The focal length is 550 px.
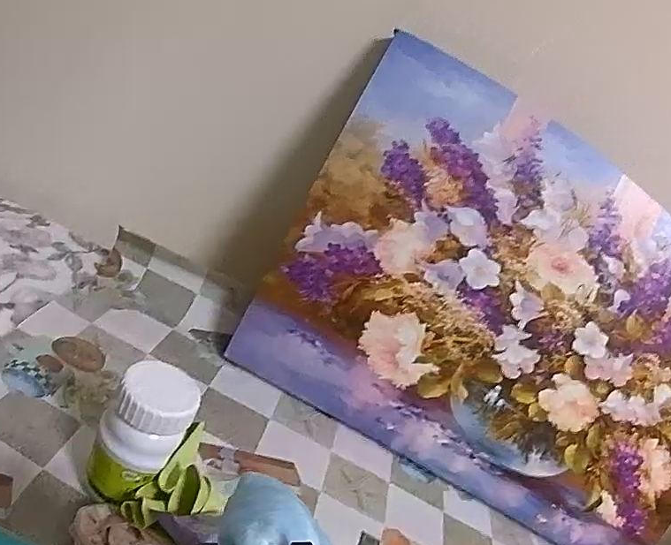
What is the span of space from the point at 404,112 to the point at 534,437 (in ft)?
1.194

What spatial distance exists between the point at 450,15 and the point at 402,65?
91mm

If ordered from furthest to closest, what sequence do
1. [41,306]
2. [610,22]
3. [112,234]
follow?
[112,234]
[610,22]
[41,306]

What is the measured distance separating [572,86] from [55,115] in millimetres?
607

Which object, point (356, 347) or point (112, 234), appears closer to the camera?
point (356, 347)

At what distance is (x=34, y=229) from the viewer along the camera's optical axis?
1.969 ft

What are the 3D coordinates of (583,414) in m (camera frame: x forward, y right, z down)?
(0.546, 0.280, 0.139)

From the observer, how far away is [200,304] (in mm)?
589

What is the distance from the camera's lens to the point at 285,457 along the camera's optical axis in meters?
0.457

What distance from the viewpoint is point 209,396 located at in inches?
18.96

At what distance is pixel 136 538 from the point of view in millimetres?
278

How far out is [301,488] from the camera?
43.0 centimetres

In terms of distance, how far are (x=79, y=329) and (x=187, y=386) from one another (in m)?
0.220

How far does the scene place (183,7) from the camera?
56.5 cm

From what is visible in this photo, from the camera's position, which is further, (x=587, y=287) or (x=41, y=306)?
(x=587, y=287)

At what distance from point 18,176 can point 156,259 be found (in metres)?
0.257

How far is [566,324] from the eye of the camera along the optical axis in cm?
54.4

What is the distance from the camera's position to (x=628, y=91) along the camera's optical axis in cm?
53.4

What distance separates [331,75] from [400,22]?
0.321 ft

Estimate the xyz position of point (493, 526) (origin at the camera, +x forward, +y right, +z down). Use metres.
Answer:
(0.520, 0.179, 0.260)

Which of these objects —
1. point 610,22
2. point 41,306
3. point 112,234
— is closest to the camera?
point 41,306

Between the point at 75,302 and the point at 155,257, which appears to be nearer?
the point at 75,302

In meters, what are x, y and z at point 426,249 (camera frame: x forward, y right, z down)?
(0.541, 0.091, -0.025)
